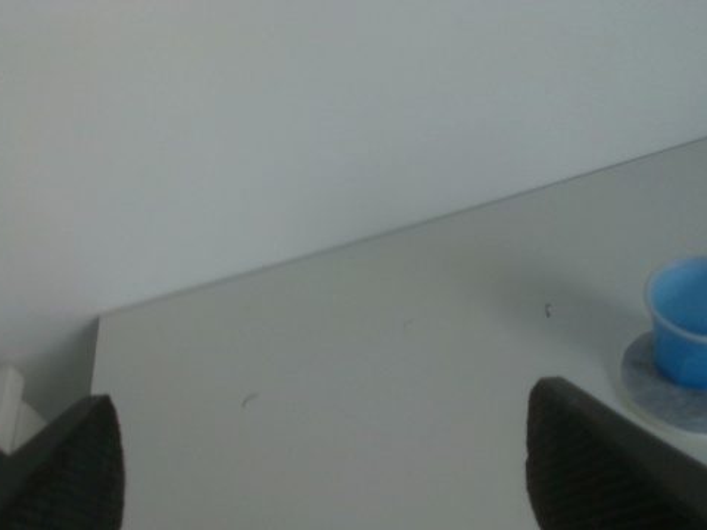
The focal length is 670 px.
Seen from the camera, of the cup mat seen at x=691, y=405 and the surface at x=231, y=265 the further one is the surface at x=231, y=265.
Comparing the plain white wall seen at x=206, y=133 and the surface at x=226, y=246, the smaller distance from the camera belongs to the plain white wall seen at x=206, y=133.
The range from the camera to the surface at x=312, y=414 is 0.542 m.
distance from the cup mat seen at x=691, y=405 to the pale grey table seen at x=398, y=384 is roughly 0.207 m
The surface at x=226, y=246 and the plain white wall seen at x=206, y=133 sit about 0.132 m from each other.
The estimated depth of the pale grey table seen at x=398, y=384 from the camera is 0.544 m.
